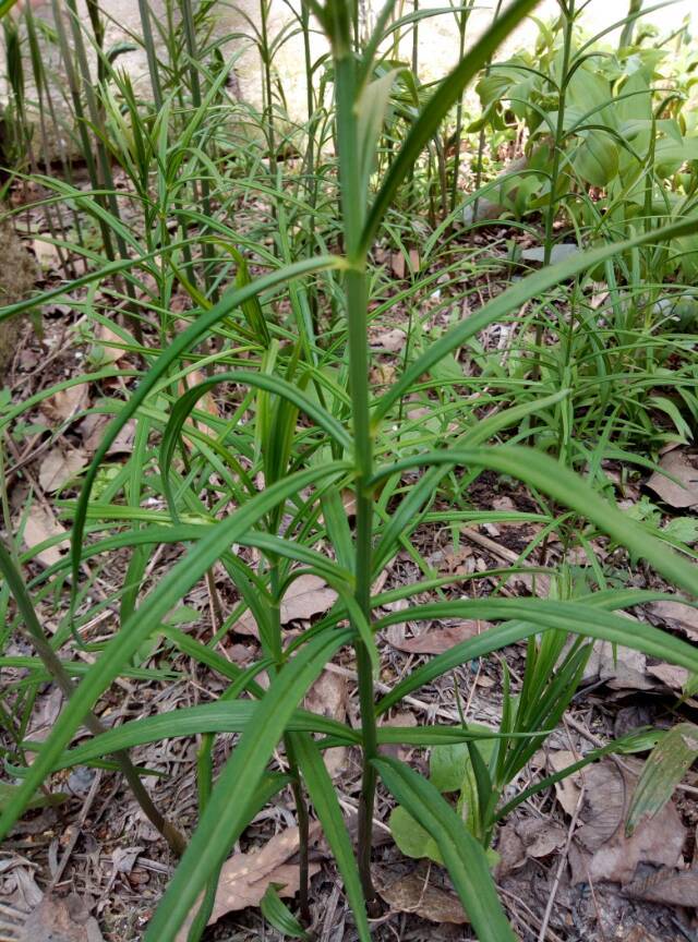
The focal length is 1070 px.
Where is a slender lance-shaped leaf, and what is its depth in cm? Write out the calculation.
Position in the image: (166, 363)
Edges: (71, 556), (323, 255)
Span in pixels = sqrt((323 - 71)^2 + (556 - 255)^2) = 393 px
True span ≈ 13.6 cm
Depth = focal length * true span / span in pixels = 1070 * 13.6 / 393 = 37.0 cm
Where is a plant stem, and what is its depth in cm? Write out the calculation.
Position in the image: (360, 417)
Edges: (347, 24), (366, 901)
Span in pixels = sqrt((366 - 347)^2 + (901 - 24)^2) = 877 px
True span ≈ 30.6 cm
Depth = focal length * true span / span in pixels = 1070 * 30.6 / 877 = 37.3 cm
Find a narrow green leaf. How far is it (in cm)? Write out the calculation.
Position in the image: (240, 783)
Edges: (153, 940), (325, 632)
Span in pixels = sqrt((325 - 153)^2 + (940 - 632)^2) = 353 px
True span ≈ 12.0 cm
Depth = focal length * true span / span in pixels = 1070 * 12.0 / 353 = 36.4 cm
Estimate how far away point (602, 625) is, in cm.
39.3
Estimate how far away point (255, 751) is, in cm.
36.7
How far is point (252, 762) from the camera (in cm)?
36.5
